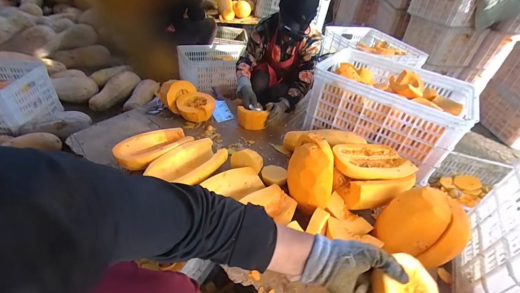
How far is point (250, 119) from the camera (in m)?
1.003
